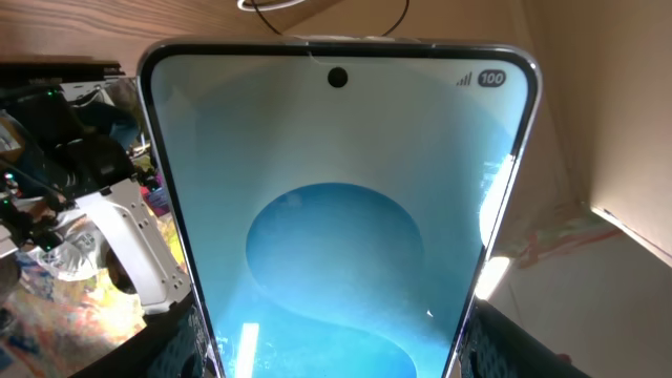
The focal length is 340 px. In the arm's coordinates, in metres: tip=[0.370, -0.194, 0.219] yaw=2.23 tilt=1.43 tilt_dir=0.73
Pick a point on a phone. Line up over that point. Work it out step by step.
Phone: at (339, 143)
Going straight down, the gripper lands at: (333, 310)
Gap right in the image ≈ 0.023 m
Gap up in the image ≈ 0.014 m
Image right, in the arm's axes = (cos(yaw), sin(yaw)) = (cos(2.23), sin(2.23)) = (-0.612, 0.790)
Image up, in the arm's axes = (-sin(yaw), cos(yaw)) = (-0.790, -0.612)
Move = gap right × image right + gap up × image up = 0.023 × (-0.612, 0.790) + 0.014 × (-0.790, -0.612) = (-0.025, 0.010) m
New position = tip + move = (0.370, -0.194) + (-0.025, 0.010) = (0.345, -0.184) m
Distance to move = √((-0.025)² + 0.010²) = 0.027 m
Already lined up (within 0.02 m)? 0.027 ≥ 0.02, so no
